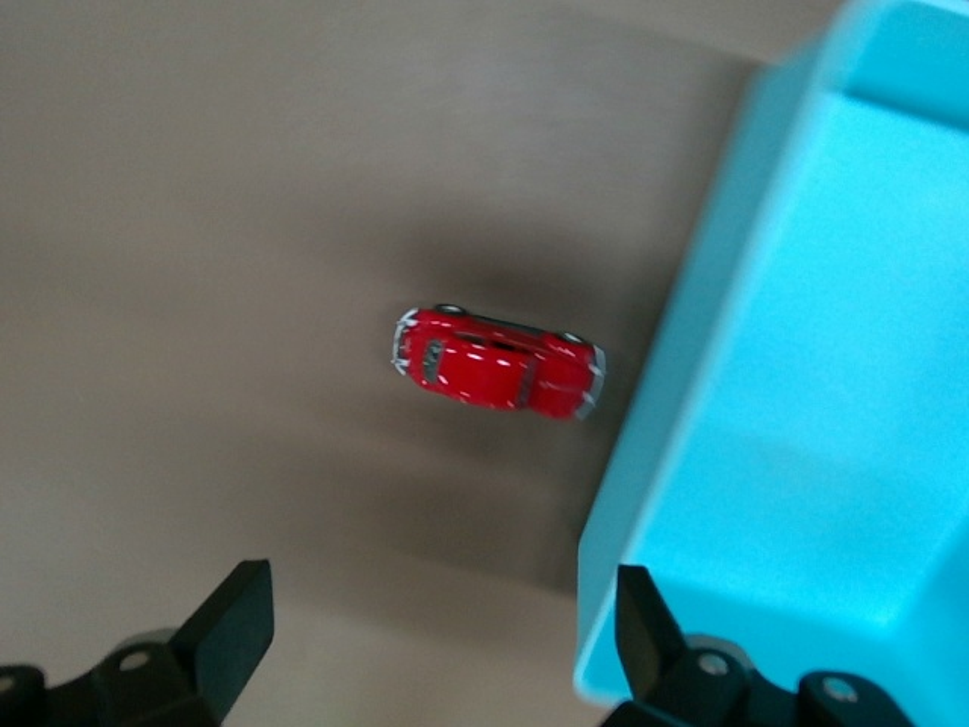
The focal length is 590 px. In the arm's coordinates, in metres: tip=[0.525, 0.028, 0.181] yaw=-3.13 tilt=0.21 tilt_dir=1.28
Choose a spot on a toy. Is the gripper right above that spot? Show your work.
Toy: at (476, 359)
Going straight down, the gripper lands at: (481, 394)
Gap right in the picture ≈ -0.003 m
Gap up in the picture ≈ 0.018 m
Picture right, in the arm's axes = (cos(yaw), sin(yaw)) = (cos(-3.13), sin(-3.13)) = (-1.000, -0.012)
Picture up, in the arm's axes = (-sin(yaw), cos(yaw)) = (0.012, -1.000)
Move = gap right · picture right + gap up · picture up = -0.003 · (-1.000, -0.012) + 0.018 · (0.012, -1.000) = (0.003, -0.018) m
New position = tip + move = (0.525, 0.028) + (0.003, -0.018) = (0.528, 0.010) m
Length of the move = √(0.003² + (-0.018)²) = 0.018 m
Lined up (within 0.02 m)? 0.018 < 0.02, so yes
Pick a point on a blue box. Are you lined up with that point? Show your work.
Blue box: at (785, 483)
Going straight down, the gripper lands at: (481, 394)
Gap right in the picture ≈ 0.180 m
Gap up in the picture ≈ -0.072 m
Picture right, in the arm's axes = (cos(yaw), sin(yaw)) = (cos(-3.13), sin(-3.13)) = (-1.000, -0.012)
Picture up, in the arm's axes = (-sin(yaw), cos(yaw)) = (0.012, -1.000)
Move = gap right · picture right + gap up · picture up = 0.180 · (-1.000, -0.012) + (-0.072) · (0.012, -1.000) = (-0.181, 0.070) m
New position = tip + move = (0.525, 0.028) + (-0.181, 0.070) = (0.344, 0.098) m
Length of the move = √((-0.181)² + 0.070²) = 0.194 m
Lined up (within 0.02 m)? 0.194 ≥ 0.02, so no
